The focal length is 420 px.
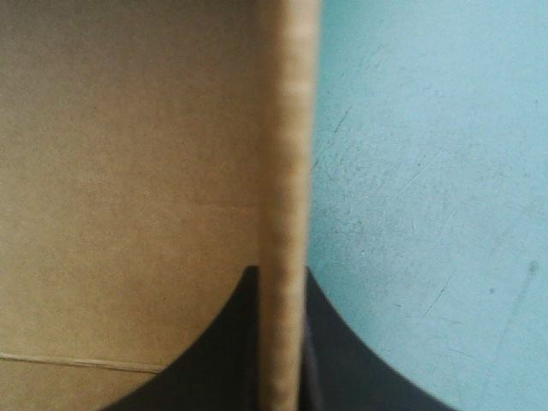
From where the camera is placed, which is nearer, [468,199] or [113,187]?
[113,187]

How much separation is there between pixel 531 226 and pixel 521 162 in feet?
0.181

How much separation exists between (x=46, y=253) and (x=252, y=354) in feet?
0.437

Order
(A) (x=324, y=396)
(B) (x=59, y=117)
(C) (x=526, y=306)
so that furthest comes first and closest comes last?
(C) (x=526, y=306) → (B) (x=59, y=117) → (A) (x=324, y=396)

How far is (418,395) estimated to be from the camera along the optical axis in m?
0.064

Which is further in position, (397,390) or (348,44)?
(348,44)

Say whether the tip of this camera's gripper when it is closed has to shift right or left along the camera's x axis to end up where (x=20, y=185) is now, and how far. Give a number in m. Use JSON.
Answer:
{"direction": "left", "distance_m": 0.100}

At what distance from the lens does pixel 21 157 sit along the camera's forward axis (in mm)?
165

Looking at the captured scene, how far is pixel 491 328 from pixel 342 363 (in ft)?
1.031

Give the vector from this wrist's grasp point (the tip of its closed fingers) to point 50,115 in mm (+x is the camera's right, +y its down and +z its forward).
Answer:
(-84, -59, 37)

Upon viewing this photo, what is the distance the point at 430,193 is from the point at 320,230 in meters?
0.099

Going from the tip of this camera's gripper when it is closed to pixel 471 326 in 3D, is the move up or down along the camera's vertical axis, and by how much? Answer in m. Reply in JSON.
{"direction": "down", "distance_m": 0.079}

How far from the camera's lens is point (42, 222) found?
172mm

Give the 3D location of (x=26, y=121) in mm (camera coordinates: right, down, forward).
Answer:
(-93, -24, 161)

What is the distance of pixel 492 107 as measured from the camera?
14.95 inches

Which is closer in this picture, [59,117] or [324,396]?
[324,396]

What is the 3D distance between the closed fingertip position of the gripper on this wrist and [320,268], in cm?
24.3

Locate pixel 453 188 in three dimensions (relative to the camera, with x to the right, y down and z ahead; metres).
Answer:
(0.155, 0.003, 0.365)

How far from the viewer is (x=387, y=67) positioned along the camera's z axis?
40.2cm

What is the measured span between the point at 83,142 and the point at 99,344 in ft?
0.294

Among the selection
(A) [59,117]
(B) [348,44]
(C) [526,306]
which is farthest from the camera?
(B) [348,44]

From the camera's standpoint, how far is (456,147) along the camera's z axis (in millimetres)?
374

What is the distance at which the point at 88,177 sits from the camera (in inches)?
6.56

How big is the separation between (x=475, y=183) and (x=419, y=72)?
0.378ft

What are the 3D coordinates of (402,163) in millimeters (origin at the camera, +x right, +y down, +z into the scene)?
(115, -19, 376)

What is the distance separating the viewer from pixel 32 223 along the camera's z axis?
17.2 cm

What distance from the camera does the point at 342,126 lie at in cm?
39.2
